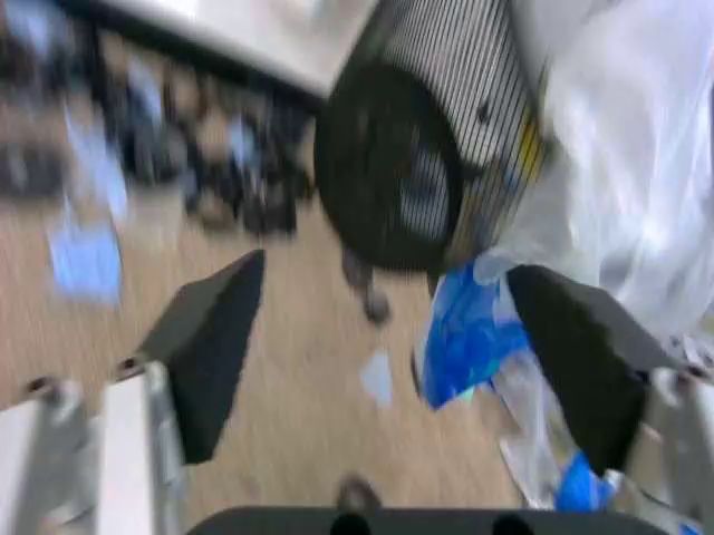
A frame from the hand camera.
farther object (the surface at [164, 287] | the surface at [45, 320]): surface at [164, 287]
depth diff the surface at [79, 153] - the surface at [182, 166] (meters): -0.06
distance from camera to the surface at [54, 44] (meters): 0.37
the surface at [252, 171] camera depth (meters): 0.48
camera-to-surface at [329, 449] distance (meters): 0.44
